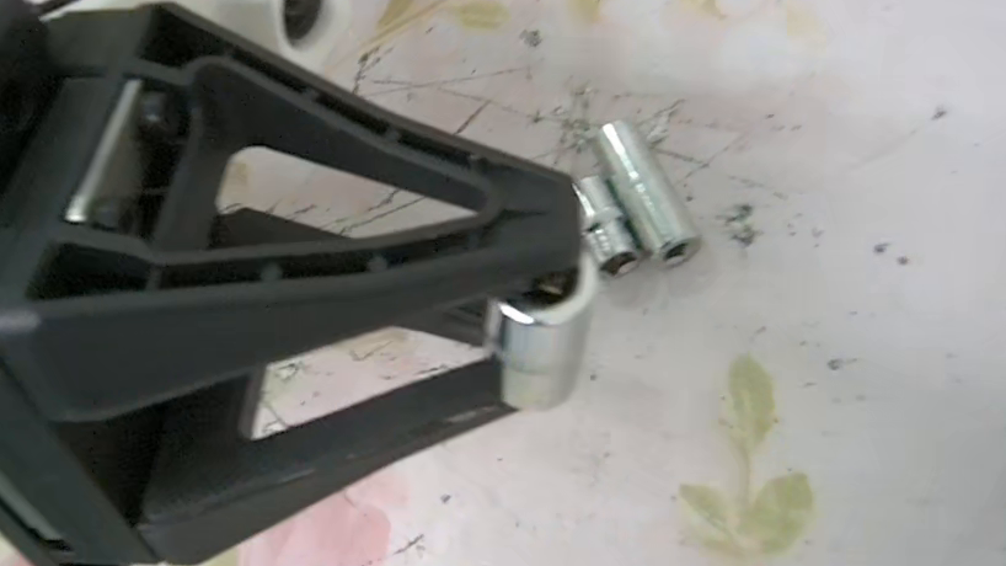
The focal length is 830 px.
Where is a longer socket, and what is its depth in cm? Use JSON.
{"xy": [667, 234], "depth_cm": 25.6}
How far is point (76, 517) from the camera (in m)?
0.137
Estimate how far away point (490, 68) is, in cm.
33.0
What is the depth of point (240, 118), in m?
0.144
